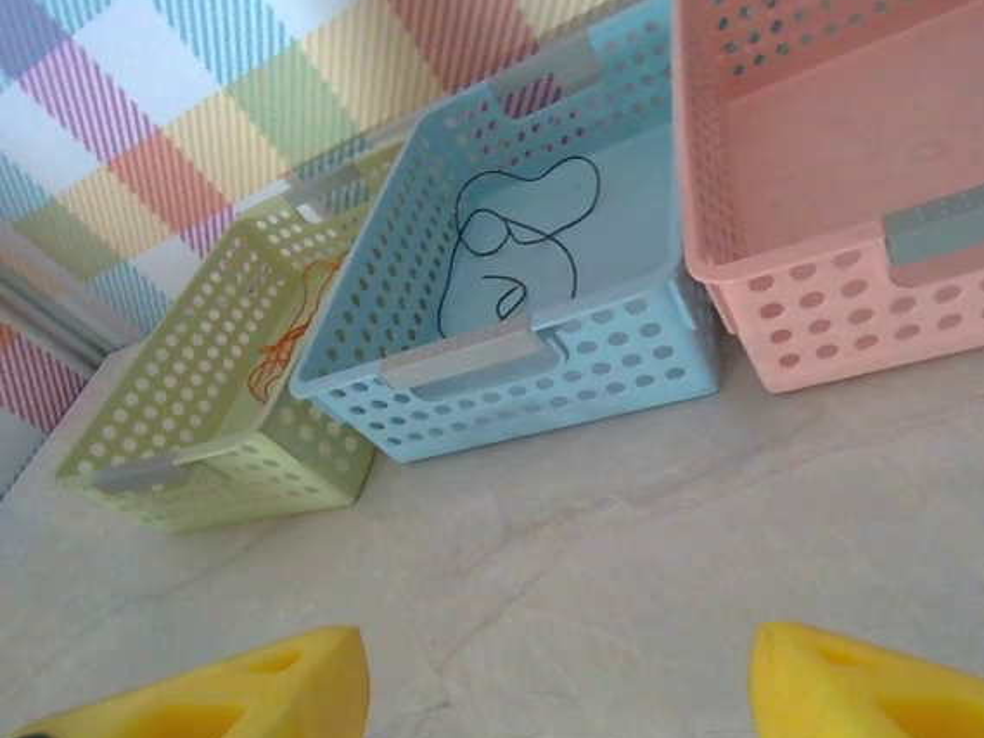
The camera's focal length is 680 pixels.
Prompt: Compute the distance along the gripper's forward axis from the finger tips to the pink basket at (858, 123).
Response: Looking down the gripper's axis, the fingertips are behind the pink basket at (858, 123) by 34.9 cm.

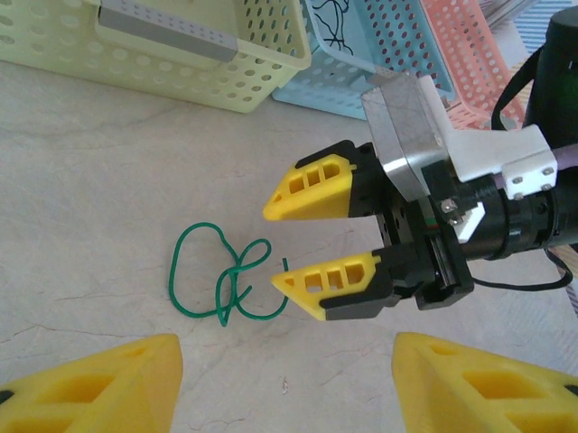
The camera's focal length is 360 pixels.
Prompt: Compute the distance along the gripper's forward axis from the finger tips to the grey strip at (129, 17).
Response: Looking down the gripper's axis, the fingertips are behind the grey strip at (129, 17) by 15.0 cm.

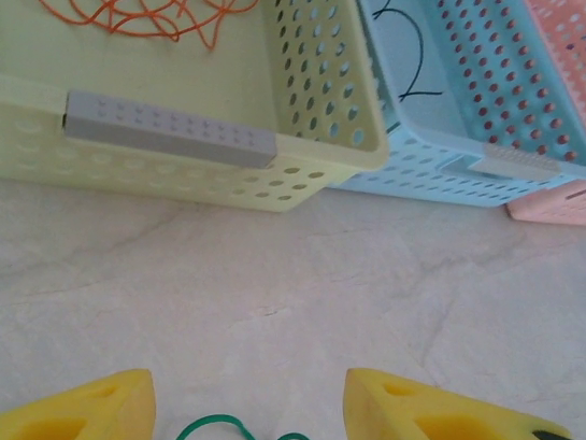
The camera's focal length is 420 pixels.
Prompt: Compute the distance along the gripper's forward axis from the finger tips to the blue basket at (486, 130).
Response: Looking down the gripper's axis, the fingertips are behind the blue basket at (486, 130) by 31.2 cm.

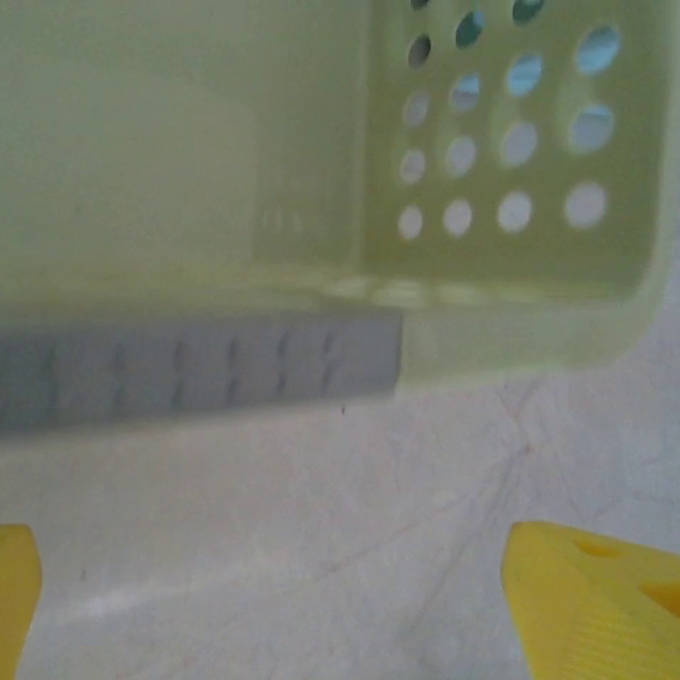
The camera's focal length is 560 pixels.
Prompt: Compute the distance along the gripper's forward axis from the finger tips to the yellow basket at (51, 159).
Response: Looking down the gripper's axis, the fingertips are behind the yellow basket at (51, 159) by 6.3 cm.

